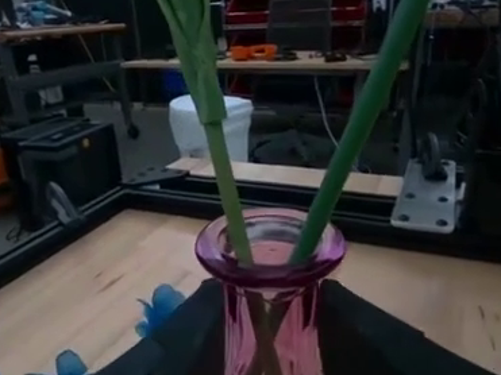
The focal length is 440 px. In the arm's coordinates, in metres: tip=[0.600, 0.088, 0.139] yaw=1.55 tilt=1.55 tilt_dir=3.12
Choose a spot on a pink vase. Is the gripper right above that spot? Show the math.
Pink vase: at (280, 282)
Going straight down, the gripper lands at: (276, 303)
Gap right in the picture ≈ -0.001 m
Gap up in the picture ≈ -0.015 m (measured parallel to the ground, though from here the point appears above the landing spot)
Picture right, in the arm's axes = (cos(yaw), sin(yaw)) = (cos(1.55), sin(1.55)) = (0.021, 1.000)
Picture up, in the arm's axes = (-sin(yaw), cos(yaw)) = (-1.000, 0.021)
Move = gap right × picture right + gap up × picture up = -0.001 × (0.021, 1.000) + (-0.015) × (-1.000, 0.021) = (0.015, -0.001) m
New position = tip + move = (0.600, 0.088) + (0.015, -0.001) = (0.615, 0.087) m
Length of the move = √(0.015² + (-0.001)²) = 0.015 m
Lined up (within 0.02 m)? 0.015 < 0.02, so yes
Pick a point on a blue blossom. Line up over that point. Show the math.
Blue blossom: at (162, 302)
Going straight down, the gripper lands at: (276, 303)
Gap right in the picture ≈ -0.043 m
Gap up in the picture ≈ 0.069 m
Picture right, in the arm's axes = (cos(yaw), sin(yaw)) = (cos(1.55), sin(1.55)) = (0.021, 1.000)
Picture up, in the arm's axes = (-sin(yaw), cos(yaw)) = (-1.000, 0.021)
Move = gap right × picture right + gap up × picture up = -0.043 × (0.021, 1.000) + 0.069 × (-1.000, 0.021) = (-0.070, -0.042) m
New position = tip + move = (0.600, 0.088) + (-0.070, -0.042) = (0.530, 0.046) m
Length of the move = √((-0.070)² + (-0.042)²) = 0.082 m
Lined up before moving (within 0.02 m)? 0.082 ≥ 0.02, so no
